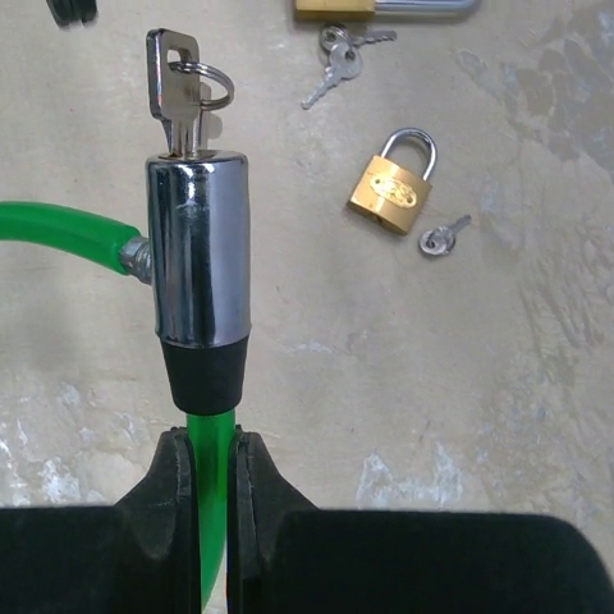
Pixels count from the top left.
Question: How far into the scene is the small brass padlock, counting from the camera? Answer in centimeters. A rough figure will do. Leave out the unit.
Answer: 30

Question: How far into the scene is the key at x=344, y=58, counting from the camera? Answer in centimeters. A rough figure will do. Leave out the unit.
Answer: 32

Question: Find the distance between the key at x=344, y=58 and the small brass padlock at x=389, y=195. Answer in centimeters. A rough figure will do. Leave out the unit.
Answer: 9

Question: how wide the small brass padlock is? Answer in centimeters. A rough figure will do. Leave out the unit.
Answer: 4

